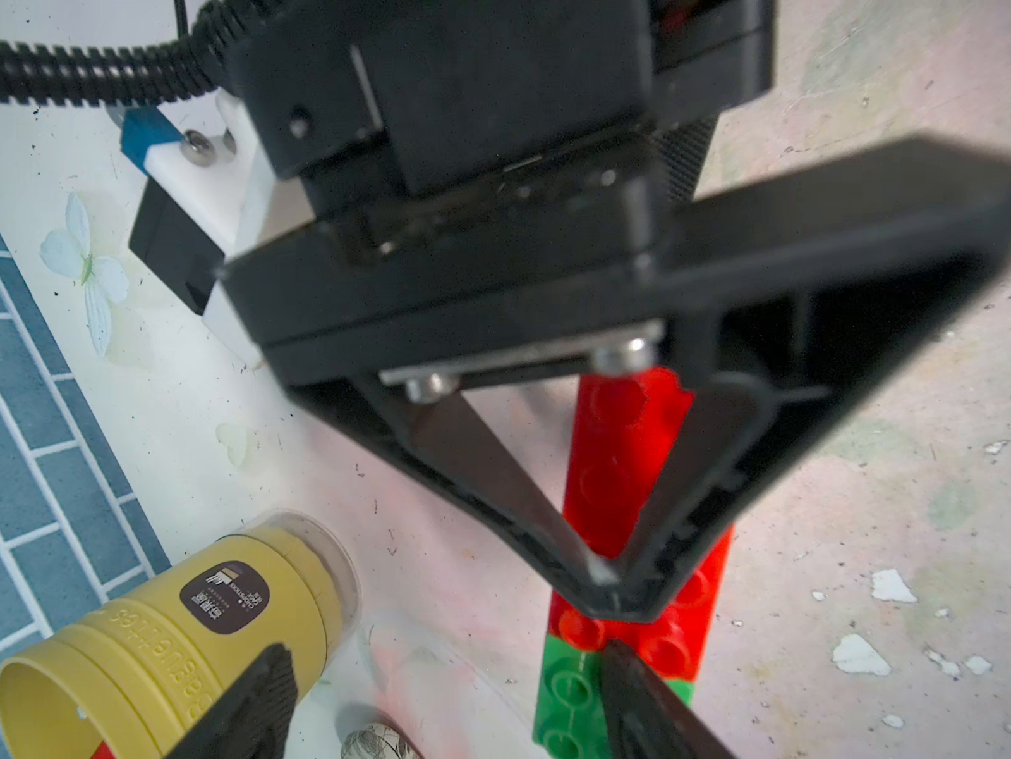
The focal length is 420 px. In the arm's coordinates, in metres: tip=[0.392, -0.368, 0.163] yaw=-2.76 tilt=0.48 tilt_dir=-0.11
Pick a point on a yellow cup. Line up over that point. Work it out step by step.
Yellow cup: at (127, 675)
Spot straight below the gripper: (561, 437)
Offset right in the picture ~ -0.144 m
Offset up in the picture ~ -0.068 m
Picture right, in the arm's axes = (cos(yaw), sin(yaw)) = (cos(-2.76), sin(-2.76)) = (-0.928, -0.372)
Picture up, in the arm's axes = (-sin(yaw), cos(yaw)) = (0.372, -0.928)
Move = offset right * picture right + offset up * picture up = -0.144 * (-0.928, -0.372) + (-0.068) * (0.372, -0.928) = (0.108, 0.117) m
New position = tip + move = (0.392, -0.368) + (0.108, 0.117) = (0.500, -0.251) m
Distance to move = sqrt(0.108**2 + 0.117**2) = 0.159 m
Lined up before the move (within 0.02 m)? 0.159 >= 0.02, so no
